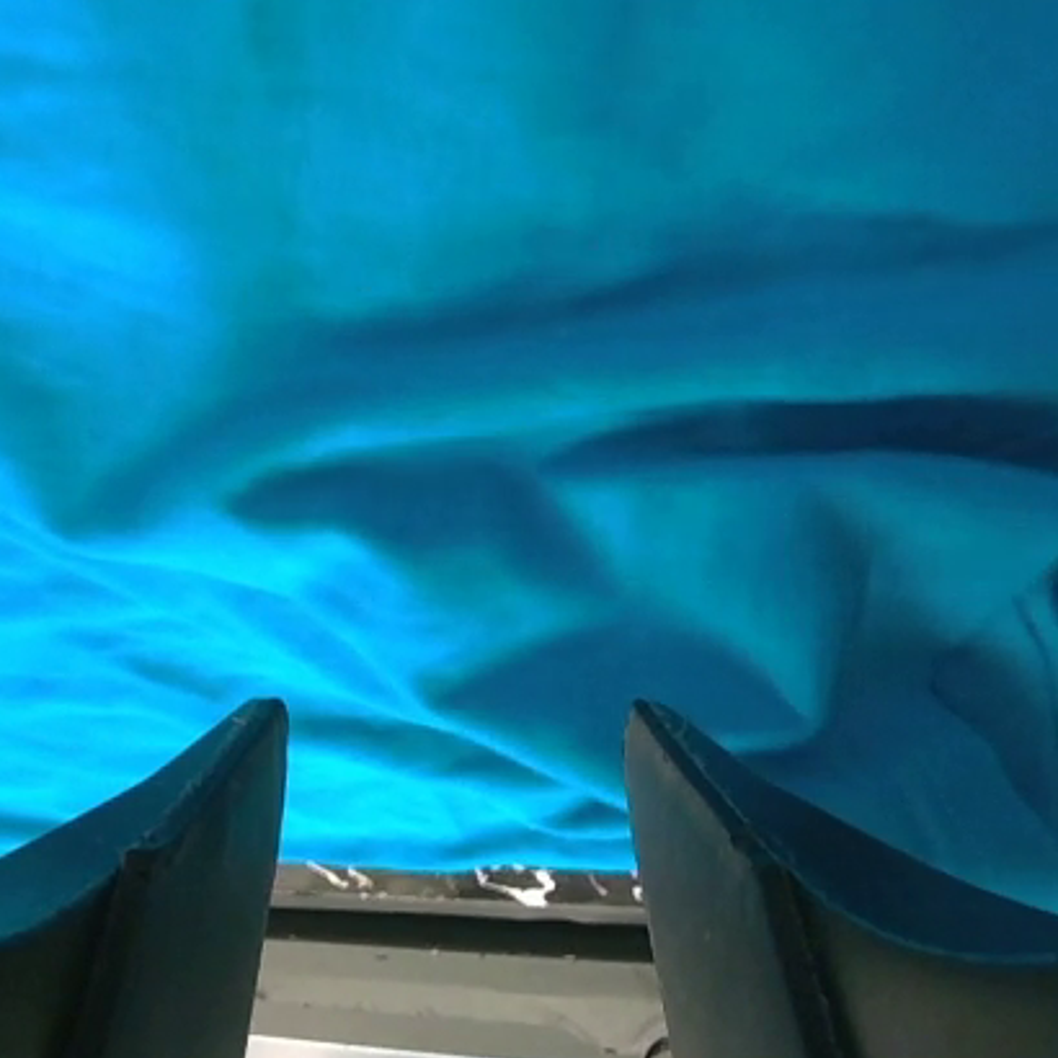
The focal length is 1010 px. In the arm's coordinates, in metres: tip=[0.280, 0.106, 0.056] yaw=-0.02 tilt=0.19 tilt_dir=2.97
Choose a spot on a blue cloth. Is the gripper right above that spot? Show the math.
Blue cloth: pixel (463, 359)
Going straight down, the gripper lands at: (488, 567)
Gap right in the picture ≈ -0.005 m
Gap up in the picture ≈ 0.035 m
Picture right, in the arm's axes = (cos(yaw), sin(yaw)) = (cos(-0.02), sin(-0.02)) = (1.000, -0.020)
Picture up, in the arm's axes = (-sin(yaw), cos(yaw)) = (0.020, 1.000)
Move = gap right · picture right + gap up · picture up = -0.005 · (1.000, -0.020) + 0.035 · (0.020, 1.000) = (-0.004, 0.035) m
New position = tip + move = (0.280, 0.106) + (-0.004, 0.035) = (0.276, 0.141) m
Length of the move = √((-0.004)² + 0.035²) = 0.035 m
Lined up (within 0.02 m)? 0.035 ≥ 0.02, so no
